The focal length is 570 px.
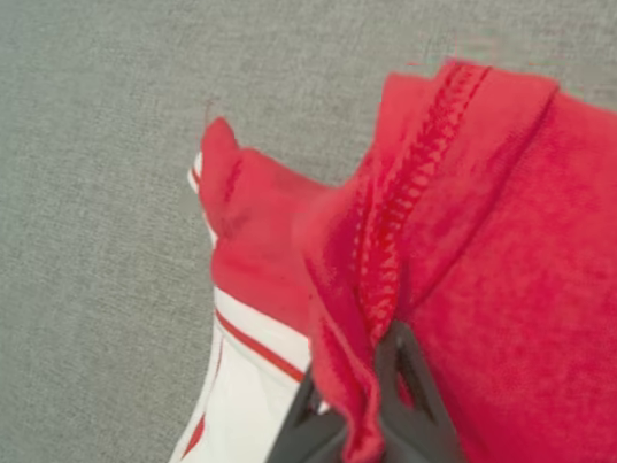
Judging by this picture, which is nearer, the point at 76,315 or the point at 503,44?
the point at 503,44

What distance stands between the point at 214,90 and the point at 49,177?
0.094 meters

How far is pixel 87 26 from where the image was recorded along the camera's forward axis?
0.944ft

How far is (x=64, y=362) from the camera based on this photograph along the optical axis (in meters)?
0.231

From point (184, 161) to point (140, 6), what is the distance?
92 mm

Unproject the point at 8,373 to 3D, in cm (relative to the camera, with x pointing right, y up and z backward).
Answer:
(-13.1, -6.3, -24.9)

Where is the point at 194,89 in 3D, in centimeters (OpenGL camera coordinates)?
(-4.5, 5.6, -23.4)

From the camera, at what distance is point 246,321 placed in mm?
160

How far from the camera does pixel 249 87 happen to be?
8.63 inches

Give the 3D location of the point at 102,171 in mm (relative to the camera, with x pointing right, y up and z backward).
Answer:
(-86, 24, -248)

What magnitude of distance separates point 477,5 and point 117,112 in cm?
15.4

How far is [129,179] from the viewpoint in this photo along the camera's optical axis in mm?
238

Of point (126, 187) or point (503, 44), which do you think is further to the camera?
point (126, 187)

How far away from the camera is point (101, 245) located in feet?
0.774

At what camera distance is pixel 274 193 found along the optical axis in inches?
6.11

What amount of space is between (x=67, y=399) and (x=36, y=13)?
8.30 inches

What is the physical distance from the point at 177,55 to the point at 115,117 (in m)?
0.038

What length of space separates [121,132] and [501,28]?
0.516ft

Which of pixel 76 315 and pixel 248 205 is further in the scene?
pixel 76 315

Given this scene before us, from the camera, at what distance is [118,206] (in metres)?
0.236

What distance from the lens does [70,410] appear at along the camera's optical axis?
22.4 cm
